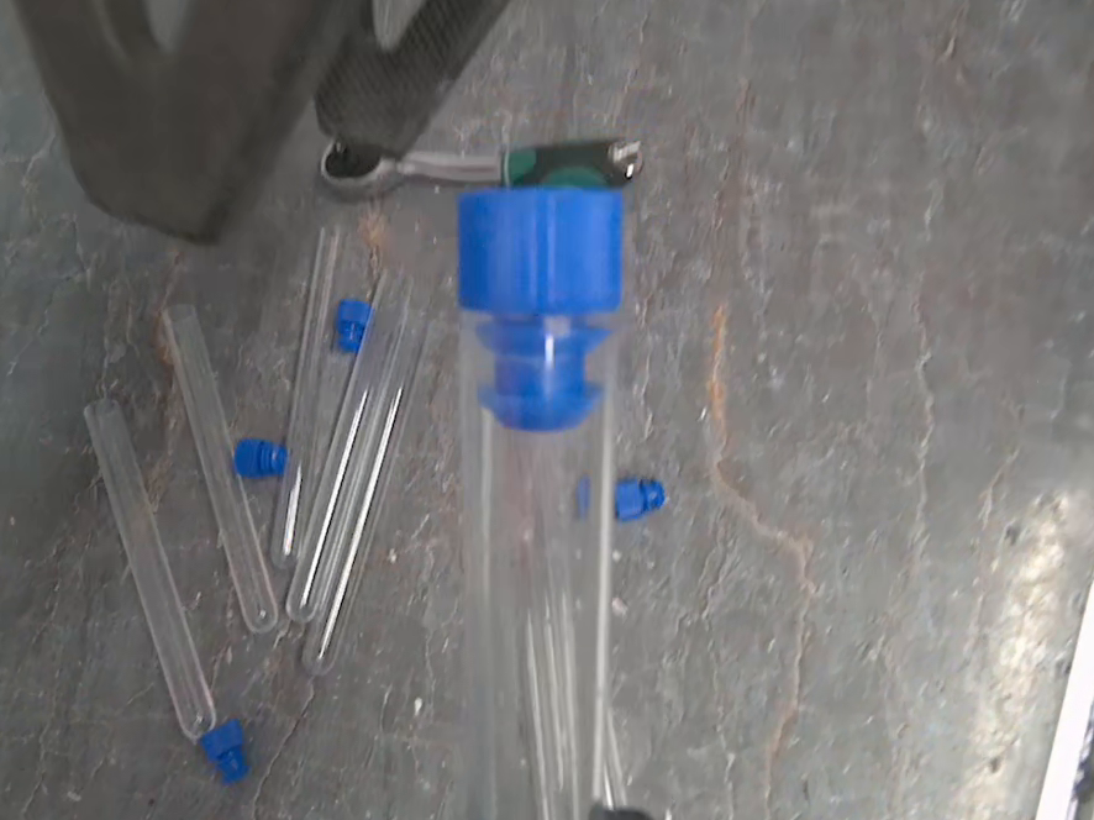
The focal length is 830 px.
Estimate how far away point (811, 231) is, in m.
0.37
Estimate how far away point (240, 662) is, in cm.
34.5
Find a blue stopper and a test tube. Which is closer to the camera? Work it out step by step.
Blue stopper: at (221, 745), depth ≈ 32.2 cm
Test tube: at (205, 405), depth ≈ 38.3 cm
Depths: 32.2 < 38.3
Closer to the camera: blue stopper
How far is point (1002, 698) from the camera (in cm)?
30.1
